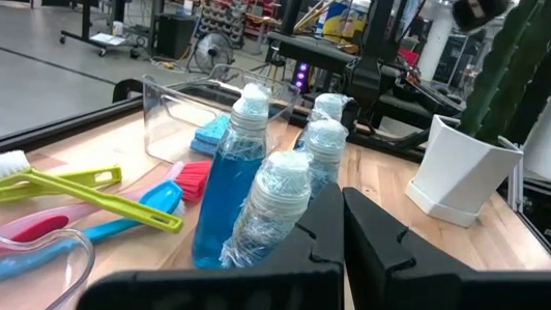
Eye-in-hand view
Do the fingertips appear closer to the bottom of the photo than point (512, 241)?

No.

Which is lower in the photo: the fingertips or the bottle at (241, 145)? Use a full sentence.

The fingertips are lower in the photo.

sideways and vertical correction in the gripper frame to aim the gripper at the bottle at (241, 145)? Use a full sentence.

To line the gripper up with the bottle at (241, 145) in its own frame, it should move 7.3 cm to the left and 4.5 cm down.

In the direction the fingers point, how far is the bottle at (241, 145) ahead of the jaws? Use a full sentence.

Measured along the approach axis, the fingertips are short of the bottle at (241, 145) by 17.0 cm.

